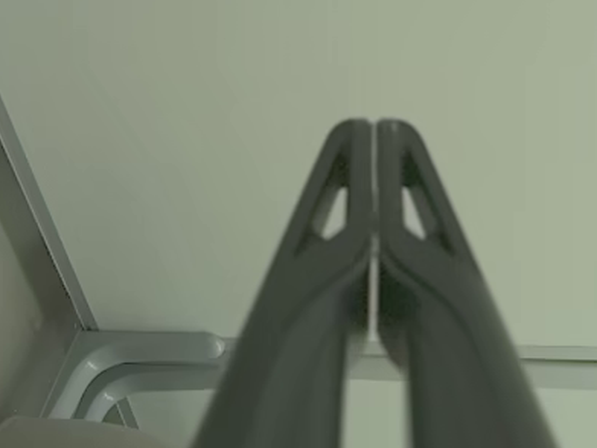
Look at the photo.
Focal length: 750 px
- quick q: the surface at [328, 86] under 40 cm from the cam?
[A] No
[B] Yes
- A
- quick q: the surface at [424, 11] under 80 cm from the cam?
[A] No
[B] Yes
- B
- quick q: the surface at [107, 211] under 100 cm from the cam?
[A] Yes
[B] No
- A
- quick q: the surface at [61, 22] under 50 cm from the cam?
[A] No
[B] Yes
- A
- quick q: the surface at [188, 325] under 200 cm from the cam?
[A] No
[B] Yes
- B
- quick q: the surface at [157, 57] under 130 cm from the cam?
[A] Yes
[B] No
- A
